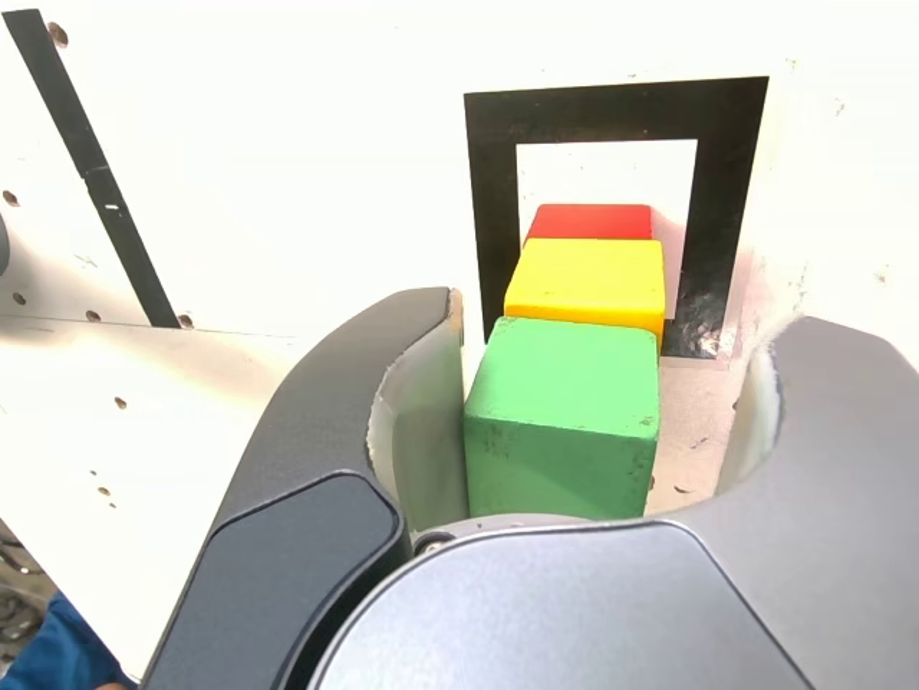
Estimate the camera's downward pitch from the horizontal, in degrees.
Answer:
53°
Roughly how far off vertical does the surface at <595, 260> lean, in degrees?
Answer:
1°
